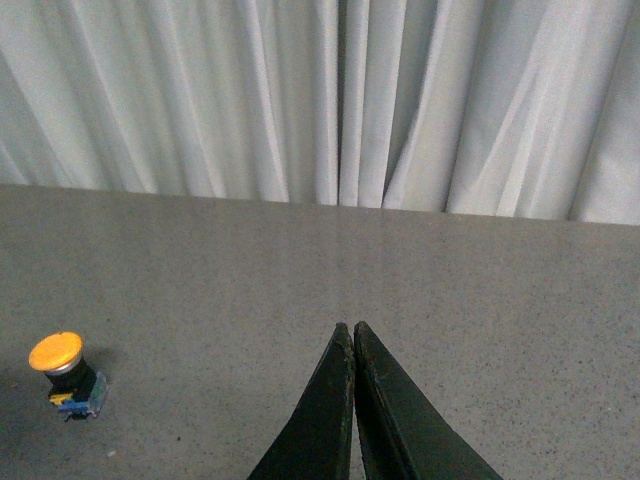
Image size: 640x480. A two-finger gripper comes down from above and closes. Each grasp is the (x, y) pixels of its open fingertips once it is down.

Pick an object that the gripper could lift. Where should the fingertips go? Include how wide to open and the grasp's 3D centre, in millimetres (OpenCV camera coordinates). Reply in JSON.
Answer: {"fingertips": [[29, 394], [104, 354]], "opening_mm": 59, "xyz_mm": [-215, 110, 337]}

